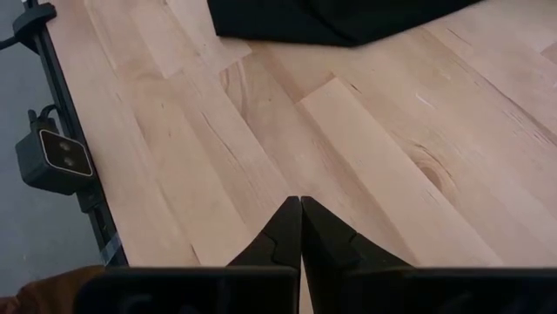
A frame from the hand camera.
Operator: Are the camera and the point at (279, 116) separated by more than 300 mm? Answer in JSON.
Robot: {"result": false}
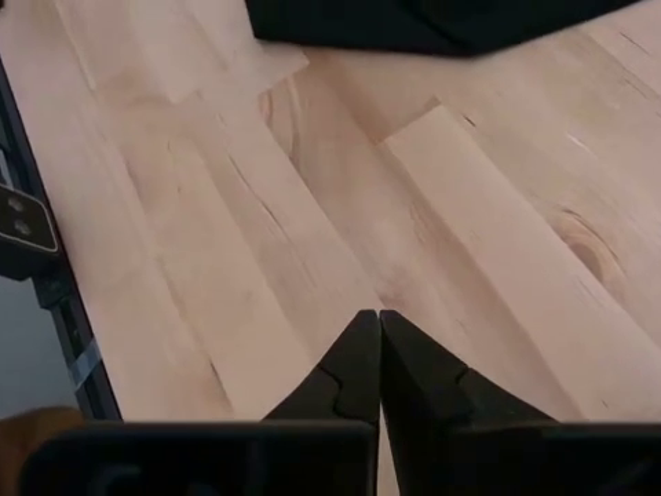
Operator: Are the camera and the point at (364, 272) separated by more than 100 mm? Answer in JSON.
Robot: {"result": true}
